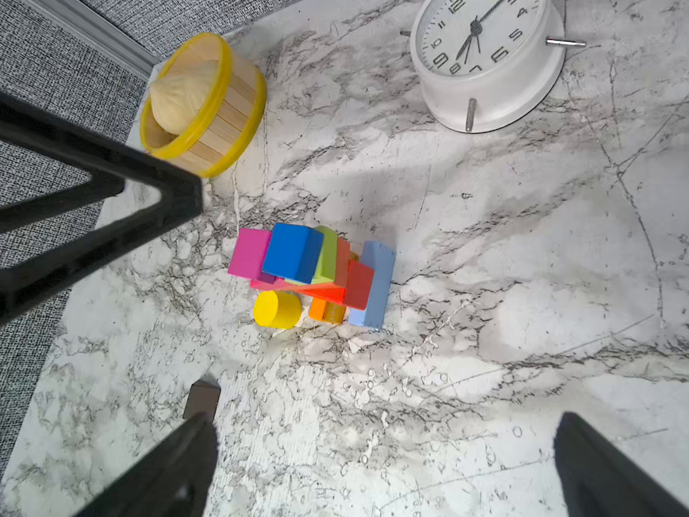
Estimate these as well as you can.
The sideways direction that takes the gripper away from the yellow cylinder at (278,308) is right.
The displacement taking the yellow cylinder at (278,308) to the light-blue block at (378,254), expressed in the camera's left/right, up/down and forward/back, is 8.6 centimetres to the right, 4.5 centimetres up and 3.1 centimetres back.
